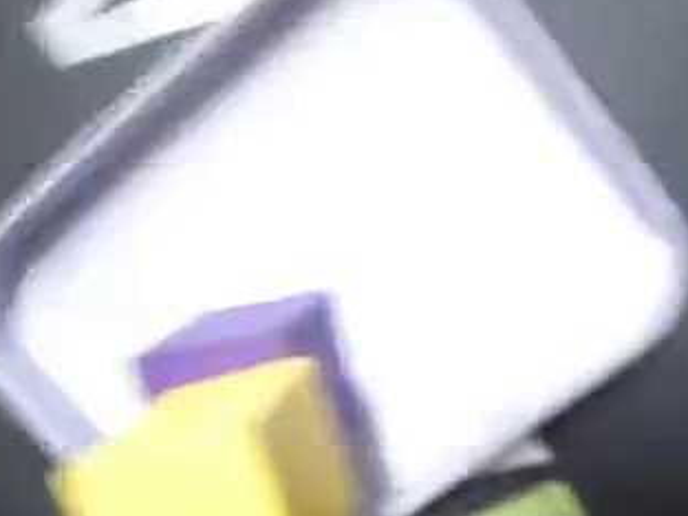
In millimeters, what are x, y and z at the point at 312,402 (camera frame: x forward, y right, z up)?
(120, -5, -22)

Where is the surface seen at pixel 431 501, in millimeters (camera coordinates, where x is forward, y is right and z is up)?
(151, 17, -48)

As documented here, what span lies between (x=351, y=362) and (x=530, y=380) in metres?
0.03

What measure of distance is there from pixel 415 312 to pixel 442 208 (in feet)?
0.07

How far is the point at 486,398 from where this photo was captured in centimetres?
14.4

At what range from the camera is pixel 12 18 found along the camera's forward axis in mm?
149

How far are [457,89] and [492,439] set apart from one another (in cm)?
6.3

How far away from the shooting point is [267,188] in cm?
14.5

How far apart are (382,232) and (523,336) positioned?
3.3 centimetres

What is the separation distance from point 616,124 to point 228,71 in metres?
0.07

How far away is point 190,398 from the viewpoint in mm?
125

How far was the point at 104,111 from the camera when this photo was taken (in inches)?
5.82

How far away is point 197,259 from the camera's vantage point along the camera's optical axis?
0.15 m

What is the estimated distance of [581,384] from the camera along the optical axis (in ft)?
0.42

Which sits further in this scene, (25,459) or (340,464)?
(25,459)

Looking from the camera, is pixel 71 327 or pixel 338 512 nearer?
pixel 338 512

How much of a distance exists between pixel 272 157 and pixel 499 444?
0.219ft

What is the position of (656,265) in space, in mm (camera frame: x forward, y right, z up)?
(131, 56, -1)

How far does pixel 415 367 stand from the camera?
145 millimetres

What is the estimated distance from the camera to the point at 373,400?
14.8 cm
